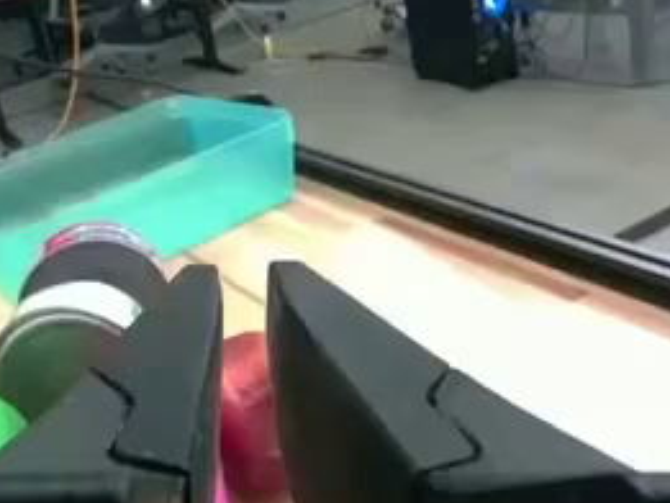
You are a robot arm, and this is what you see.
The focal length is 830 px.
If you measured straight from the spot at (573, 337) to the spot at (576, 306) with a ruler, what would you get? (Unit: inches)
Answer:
1.1 inches
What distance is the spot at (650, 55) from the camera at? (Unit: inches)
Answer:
133.5 inches
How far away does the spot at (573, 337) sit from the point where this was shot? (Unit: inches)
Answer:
17.6 inches
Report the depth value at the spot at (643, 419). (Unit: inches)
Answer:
15.2 inches
